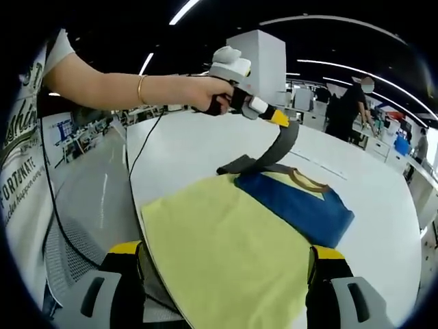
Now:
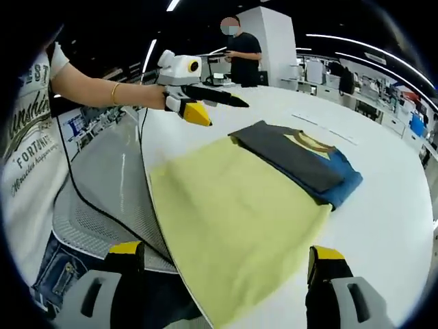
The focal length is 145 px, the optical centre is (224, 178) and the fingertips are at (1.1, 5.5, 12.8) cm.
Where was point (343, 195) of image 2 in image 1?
[337, 236]
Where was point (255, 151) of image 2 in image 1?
[250, 191]
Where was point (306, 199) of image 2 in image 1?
[303, 242]
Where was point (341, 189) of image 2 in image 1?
[334, 230]
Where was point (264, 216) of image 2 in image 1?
[265, 262]
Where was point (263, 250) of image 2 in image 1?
[267, 294]
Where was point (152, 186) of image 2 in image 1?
[144, 223]
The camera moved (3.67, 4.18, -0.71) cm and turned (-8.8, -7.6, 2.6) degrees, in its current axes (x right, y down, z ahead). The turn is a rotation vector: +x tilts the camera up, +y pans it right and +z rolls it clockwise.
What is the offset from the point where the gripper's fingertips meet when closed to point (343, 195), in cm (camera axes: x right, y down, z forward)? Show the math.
Match in image 1: (337, 236)
Lens distortion: too large to triangulate
Depth: about 19.8 cm
Right of the camera: about 21.8 cm
Down from the camera: about 3.0 cm
Offset = (right, down, depth) - fingertips = (21.8, 3.0, 19.8) - (1.1, 5.5, 12.8) = (20.7, -2.5, 7.0) cm
If I closed now, would that point be between the fingertips? no
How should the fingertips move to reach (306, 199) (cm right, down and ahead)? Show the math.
Match in image 1: (303, 242)
Lens distortion: too large to triangulate
Depth: about 22.1 cm
Right of the camera: about 14.2 cm
Down from the camera: about 3.6 cm
Offset = (right, down, depth) - fingertips = (14.2, 3.6, 22.1) - (1.1, 5.5, 12.8) = (13.1, -1.9, 9.3) cm
If I closed now, would that point be between the fingertips? no
